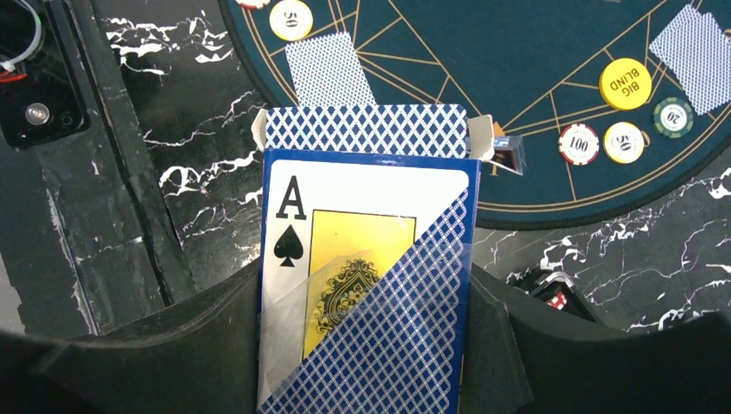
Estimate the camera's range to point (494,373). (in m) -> It's about 0.087 m away.
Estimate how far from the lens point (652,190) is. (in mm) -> 362 mm or so.
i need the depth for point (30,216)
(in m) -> It's about 0.333 m away.
